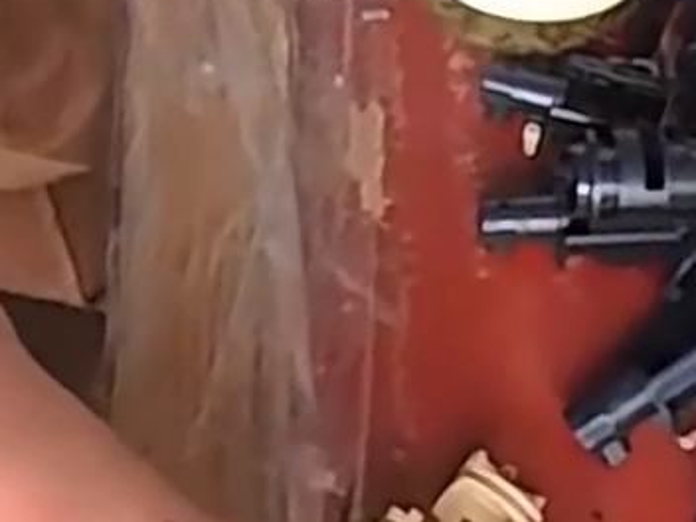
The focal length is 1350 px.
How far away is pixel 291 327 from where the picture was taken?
0.335 meters

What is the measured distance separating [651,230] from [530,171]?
47mm

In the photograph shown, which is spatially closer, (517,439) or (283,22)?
(517,439)

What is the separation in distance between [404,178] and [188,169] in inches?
2.32

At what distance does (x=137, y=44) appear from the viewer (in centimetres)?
36.8

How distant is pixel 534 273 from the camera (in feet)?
1.165

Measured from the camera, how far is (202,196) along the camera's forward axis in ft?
1.143

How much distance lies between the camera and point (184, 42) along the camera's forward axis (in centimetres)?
36.8

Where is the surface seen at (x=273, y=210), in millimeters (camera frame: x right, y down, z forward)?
(-19, -13, 349)

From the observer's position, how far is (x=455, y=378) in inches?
13.61

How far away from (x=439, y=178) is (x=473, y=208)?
0.041ft

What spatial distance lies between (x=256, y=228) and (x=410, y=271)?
0.043 meters

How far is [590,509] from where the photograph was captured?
1.081 ft

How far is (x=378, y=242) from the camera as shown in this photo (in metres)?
0.363

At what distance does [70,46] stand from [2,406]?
1.781ft

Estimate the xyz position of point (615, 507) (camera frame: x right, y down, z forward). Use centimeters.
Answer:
(6.6, 6.0, 33.0)

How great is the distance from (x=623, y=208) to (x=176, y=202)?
0.371 ft

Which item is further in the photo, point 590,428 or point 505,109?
point 505,109

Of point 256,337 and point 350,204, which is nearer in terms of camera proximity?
point 256,337

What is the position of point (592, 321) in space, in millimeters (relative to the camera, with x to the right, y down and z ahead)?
(63, 16, 349)

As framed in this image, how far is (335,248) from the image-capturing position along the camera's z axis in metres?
0.359
